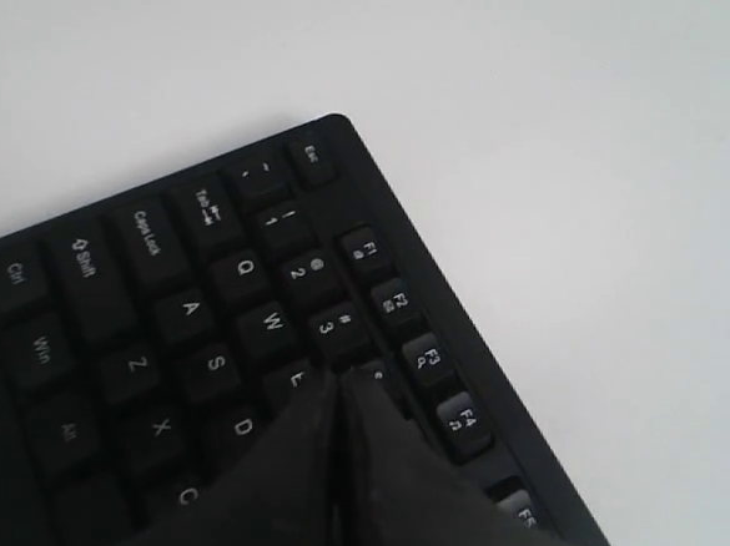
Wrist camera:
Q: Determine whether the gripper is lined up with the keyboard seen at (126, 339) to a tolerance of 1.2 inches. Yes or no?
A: no
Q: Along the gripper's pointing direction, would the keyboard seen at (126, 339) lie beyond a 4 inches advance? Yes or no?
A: no
